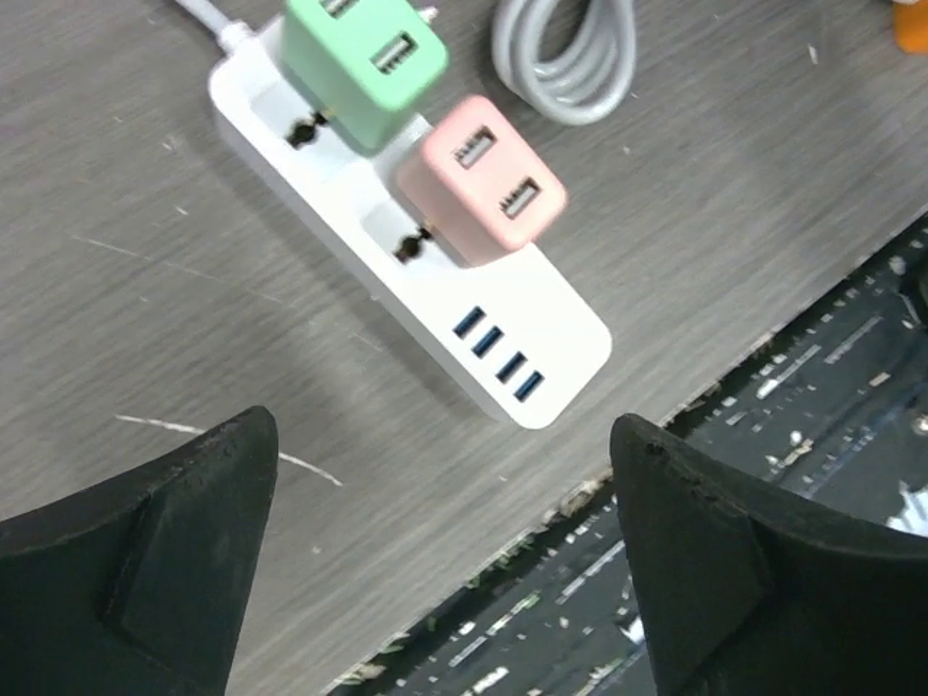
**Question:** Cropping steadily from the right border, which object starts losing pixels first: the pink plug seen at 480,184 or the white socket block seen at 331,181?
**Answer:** the pink plug

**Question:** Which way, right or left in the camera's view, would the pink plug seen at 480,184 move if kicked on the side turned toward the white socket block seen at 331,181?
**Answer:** right

